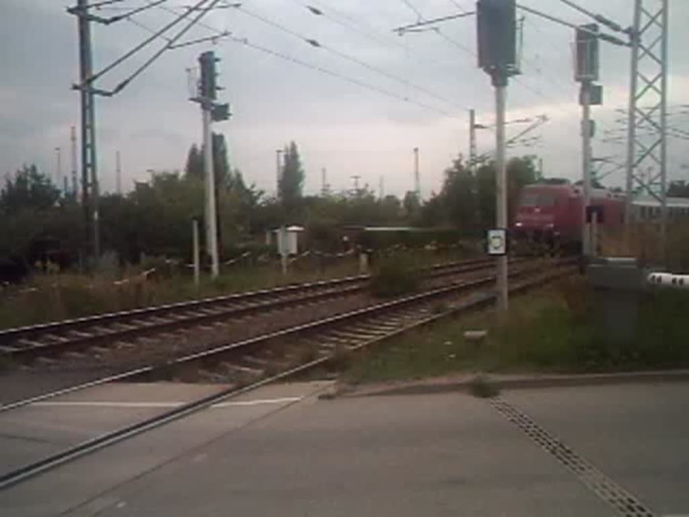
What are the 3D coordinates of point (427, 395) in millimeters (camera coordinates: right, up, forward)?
(848, -1398, 9477)

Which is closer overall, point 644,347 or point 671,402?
point 671,402

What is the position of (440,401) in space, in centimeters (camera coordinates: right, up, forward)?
(94, -140, 910)

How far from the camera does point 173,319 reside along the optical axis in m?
18.7

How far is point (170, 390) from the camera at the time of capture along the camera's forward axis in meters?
10.8

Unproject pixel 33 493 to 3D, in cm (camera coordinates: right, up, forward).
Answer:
(-218, -165, 651)

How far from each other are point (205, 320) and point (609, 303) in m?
9.96

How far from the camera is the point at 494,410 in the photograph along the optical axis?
8.59 meters

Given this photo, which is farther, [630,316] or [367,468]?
[630,316]

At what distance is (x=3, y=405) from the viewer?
10039 millimetres

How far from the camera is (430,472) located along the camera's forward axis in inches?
259

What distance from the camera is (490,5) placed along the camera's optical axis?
579 inches

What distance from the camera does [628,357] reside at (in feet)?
34.0

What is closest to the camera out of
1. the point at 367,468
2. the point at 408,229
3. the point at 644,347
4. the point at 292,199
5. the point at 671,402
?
the point at 367,468

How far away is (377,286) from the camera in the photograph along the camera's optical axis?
25.5m

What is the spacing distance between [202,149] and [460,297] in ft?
41.3

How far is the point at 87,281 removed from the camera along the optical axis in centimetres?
2167

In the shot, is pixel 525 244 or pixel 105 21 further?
pixel 525 244

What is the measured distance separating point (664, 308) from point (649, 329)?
737 mm

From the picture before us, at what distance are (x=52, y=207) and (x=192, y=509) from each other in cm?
4487

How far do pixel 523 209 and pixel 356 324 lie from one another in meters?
28.2

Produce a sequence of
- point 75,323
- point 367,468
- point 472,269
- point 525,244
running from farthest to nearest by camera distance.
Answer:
1. point 525,244
2. point 472,269
3. point 75,323
4. point 367,468

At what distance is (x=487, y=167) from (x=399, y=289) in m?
34.5
